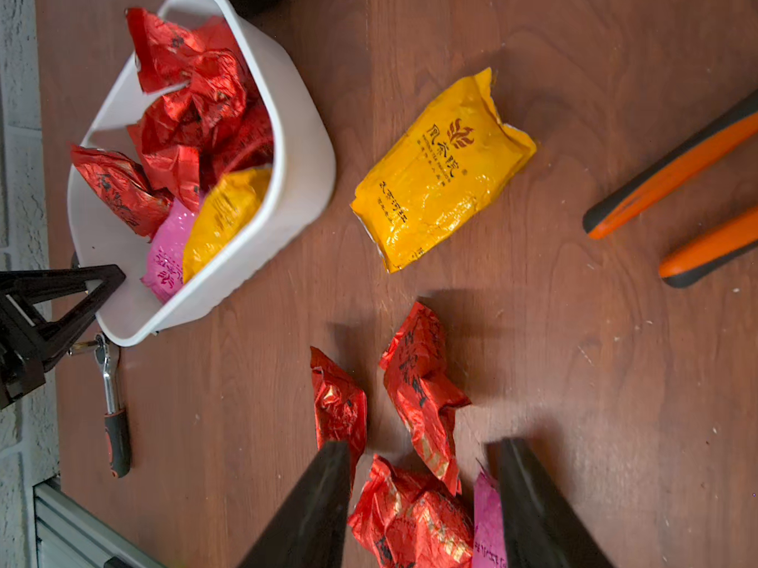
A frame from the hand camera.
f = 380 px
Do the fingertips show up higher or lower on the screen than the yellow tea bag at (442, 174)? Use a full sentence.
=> In the photo, the fingertips appear lower than the yellow tea bag at (442, 174).
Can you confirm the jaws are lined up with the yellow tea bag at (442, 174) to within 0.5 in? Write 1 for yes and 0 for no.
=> 0
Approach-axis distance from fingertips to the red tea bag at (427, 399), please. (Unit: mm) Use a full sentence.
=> Measured along the approach axis, the fingertips are short of the red tea bag at (427, 399) by 73 mm.
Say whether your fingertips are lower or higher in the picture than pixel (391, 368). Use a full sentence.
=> The fingertips are lower in the picture.
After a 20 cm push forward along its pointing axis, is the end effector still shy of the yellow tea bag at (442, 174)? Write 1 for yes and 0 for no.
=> 0
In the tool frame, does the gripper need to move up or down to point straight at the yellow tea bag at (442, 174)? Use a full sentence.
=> For pointing at the yellow tea bag at (442, 174), the required vertical shift in the end effector's frame is up.
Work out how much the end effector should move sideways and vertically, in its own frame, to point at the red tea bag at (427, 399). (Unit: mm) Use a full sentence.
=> The sideways and vertical offset from the gripper's axis to the red tea bag at (427, 399) is 1 mm left and 56 mm down.
